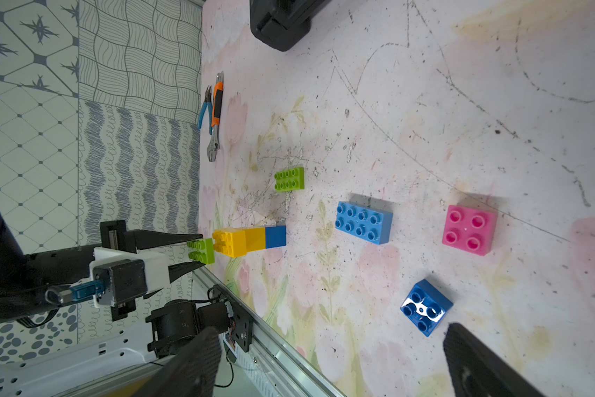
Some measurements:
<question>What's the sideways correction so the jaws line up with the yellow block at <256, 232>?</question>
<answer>0.112 metres left</answer>
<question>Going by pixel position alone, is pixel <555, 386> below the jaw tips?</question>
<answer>yes</answer>
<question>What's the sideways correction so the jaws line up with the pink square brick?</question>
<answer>0.109 metres right</answer>
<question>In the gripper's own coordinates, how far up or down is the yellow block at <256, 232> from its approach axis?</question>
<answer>0.104 metres down</answer>
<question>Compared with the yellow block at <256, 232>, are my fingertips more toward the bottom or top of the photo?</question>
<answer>bottom</answer>
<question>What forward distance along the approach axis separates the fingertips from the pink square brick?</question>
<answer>roughly 0.096 metres</answer>
